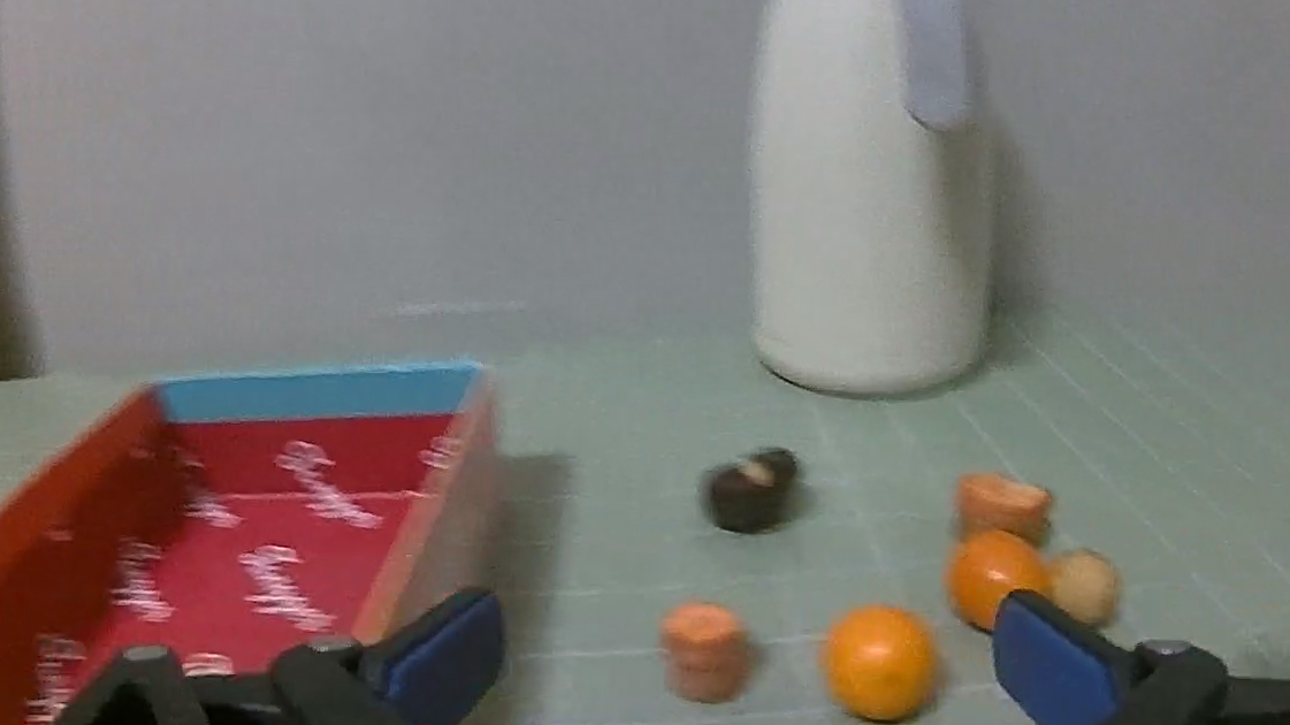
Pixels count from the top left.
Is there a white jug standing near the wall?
Yes, a white jug stands near the wall.
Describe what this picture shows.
A gripper with blue pads reaches over a pale green surface holding an open red box, a tall white jug, and several small orange, tan and dark objects.
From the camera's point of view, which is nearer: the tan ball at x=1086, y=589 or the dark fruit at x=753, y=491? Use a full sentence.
The nearer to the camera, of the tan ball at x=1086, y=589 and the dark fruit at x=753, y=491, is the tan ball.
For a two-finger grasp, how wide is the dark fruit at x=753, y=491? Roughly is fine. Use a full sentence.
The real width of the dark fruit at x=753, y=491 is roughly 4 cm.
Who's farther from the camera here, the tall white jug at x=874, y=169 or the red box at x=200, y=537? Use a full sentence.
Between the red box at x=200, y=537 and the tall white jug at x=874, y=169, the one that lies farther from the camera is the tall white jug.
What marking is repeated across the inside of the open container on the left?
White, script-like lettering is repeated across it.
